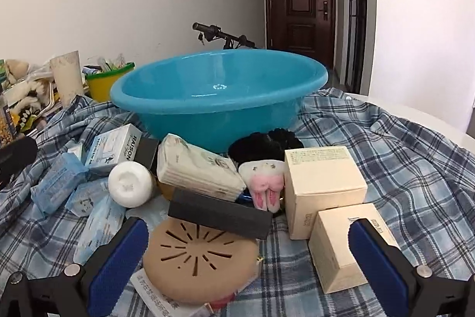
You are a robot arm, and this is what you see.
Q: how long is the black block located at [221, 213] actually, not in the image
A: 67 mm
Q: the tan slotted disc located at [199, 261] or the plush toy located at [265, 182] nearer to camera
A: the tan slotted disc
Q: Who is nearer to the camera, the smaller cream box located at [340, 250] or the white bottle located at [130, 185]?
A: the smaller cream box
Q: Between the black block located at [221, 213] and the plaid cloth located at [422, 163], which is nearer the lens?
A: the black block
